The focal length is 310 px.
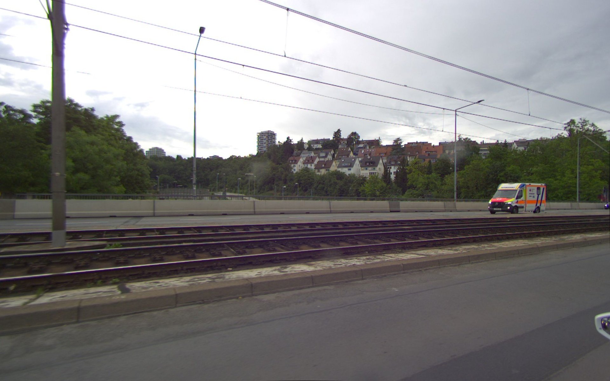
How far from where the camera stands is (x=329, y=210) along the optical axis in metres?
23.7

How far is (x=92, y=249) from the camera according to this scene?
6.44 m

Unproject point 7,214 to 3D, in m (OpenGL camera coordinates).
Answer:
(-14.21, -1.01, -14.84)

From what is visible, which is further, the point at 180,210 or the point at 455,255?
the point at 180,210

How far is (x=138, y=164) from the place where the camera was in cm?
3250

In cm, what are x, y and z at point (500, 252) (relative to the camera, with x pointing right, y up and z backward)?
(470, -139, -761)

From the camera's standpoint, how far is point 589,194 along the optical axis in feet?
174

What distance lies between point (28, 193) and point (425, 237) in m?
20.9

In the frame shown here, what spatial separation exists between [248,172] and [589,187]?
59879 mm

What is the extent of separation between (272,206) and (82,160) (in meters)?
13.4

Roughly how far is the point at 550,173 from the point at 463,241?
2946 inches

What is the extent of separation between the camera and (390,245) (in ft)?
28.7

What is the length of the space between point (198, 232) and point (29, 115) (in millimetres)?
30485

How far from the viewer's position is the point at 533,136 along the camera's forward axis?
232ft

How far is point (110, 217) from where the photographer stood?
15.1 metres

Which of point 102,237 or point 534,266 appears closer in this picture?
point 534,266

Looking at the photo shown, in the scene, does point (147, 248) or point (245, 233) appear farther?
point (245, 233)

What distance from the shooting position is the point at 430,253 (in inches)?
301

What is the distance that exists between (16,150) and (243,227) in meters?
17.8

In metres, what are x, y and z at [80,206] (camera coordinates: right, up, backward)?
(-11.82, -0.69, -16.27)

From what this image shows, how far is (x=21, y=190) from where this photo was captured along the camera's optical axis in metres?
17.9

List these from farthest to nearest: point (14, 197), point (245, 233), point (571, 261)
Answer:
point (14, 197) → point (245, 233) → point (571, 261)

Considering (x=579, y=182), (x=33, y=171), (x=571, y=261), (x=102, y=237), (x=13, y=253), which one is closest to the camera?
(x=13, y=253)
